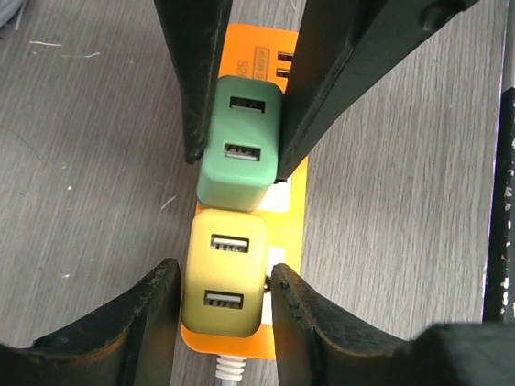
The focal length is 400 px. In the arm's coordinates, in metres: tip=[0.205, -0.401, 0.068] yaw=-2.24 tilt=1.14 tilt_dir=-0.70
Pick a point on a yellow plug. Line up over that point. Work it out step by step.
Yellow plug: pixel (226, 247)
Spot straight below the gripper: (224, 270)
Gap right in the picture ≈ -0.001 m
Gap up in the picture ≈ 0.004 m
Picture right, in the arm's axes = (cos(yaw), sin(yaw)) = (cos(-2.24), sin(-2.24)) = (-0.620, -0.784)
Picture up, in the arm's axes = (-sin(yaw), cos(yaw)) = (0.784, -0.620)
Move = gap right × picture right + gap up × picture up = -0.001 × (-0.620, -0.784) + 0.004 × (0.784, -0.620) = (0.004, -0.002) m
Target = tip + move = (0.205, -0.401) + (0.004, -0.002) = (0.209, -0.403) m
Distance to move = √(0.004² + (-0.002)²) = 0.004 m
Already lined up (within 0.02 m)? 0.004 < 0.02, so yes
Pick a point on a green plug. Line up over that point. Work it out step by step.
Green plug: pixel (237, 176)
Spot straight below the gripper: (224, 270)
Gap right in the picture ≈ 0.002 m
Gap up in the picture ≈ 0.027 m
Picture right, in the arm's axes = (cos(yaw), sin(yaw)) = (cos(-2.24), sin(-2.24)) = (-0.620, -0.784)
Picture up, in the arm's axes = (-sin(yaw), cos(yaw)) = (0.784, -0.620)
Move = gap right × picture right + gap up × picture up = 0.002 × (-0.620, -0.784) + 0.027 × (0.784, -0.620) = (0.020, -0.018) m
Target = tip + move = (0.205, -0.401) + (0.020, -0.018) = (0.225, -0.419) m
Distance to move = √(0.020² + (-0.018)²) = 0.027 m
Already lined up (within 0.02 m)? 0.027 ≥ 0.02, so no
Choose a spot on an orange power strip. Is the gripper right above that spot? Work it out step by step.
Orange power strip: pixel (258, 48)
Spot straight below the gripper: (224, 270)
Gap right in the picture ≈ 0.017 m
Gap up in the picture ≈ 0.110 m
Picture right, in the arm's axes = (cos(yaw), sin(yaw)) = (cos(-2.24), sin(-2.24)) = (-0.620, -0.784)
Picture up, in the arm's axes = (-sin(yaw), cos(yaw)) = (0.784, -0.620)
Move = gap right × picture right + gap up × picture up = 0.017 × (-0.620, -0.784) + 0.110 × (0.784, -0.620) = (0.076, -0.082) m
Target = tip + move = (0.205, -0.401) + (0.076, -0.082) = (0.281, -0.483) m
Distance to move = √(0.076² + (-0.082)²) = 0.112 m
Lined up (within 0.02 m)? 0.112 ≥ 0.02, so no
